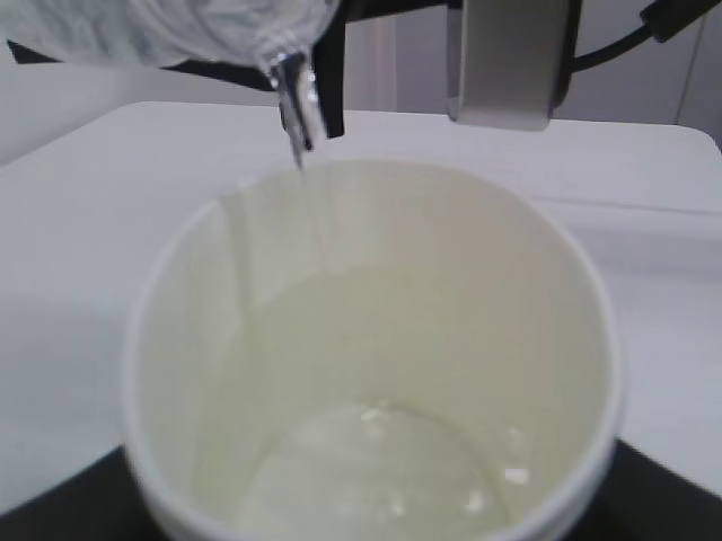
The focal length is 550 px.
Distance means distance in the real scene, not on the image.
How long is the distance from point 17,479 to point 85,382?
5.1cm

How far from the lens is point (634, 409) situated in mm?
228

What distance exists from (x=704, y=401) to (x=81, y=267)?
0.332m

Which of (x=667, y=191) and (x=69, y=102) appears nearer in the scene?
(x=667, y=191)

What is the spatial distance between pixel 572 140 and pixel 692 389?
294 mm

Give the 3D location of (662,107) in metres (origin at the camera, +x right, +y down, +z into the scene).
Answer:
(0.808, -0.388, 1.501)

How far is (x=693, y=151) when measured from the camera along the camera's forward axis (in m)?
0.451

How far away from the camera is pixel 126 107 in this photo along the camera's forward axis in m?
0.617

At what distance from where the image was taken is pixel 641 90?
149.1 cm

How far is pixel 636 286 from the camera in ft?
0.980

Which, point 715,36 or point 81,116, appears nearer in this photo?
point 81,116

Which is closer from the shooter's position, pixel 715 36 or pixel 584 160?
pixel 584 160

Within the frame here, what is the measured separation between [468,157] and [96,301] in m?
0.300

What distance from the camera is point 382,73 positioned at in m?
1.644

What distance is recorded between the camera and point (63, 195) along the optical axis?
1.408 ft

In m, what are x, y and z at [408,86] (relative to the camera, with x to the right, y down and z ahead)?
(0.145, -0.506, 1.693)

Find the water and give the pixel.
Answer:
(371, 452)

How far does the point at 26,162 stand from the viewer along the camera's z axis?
19.26 inches
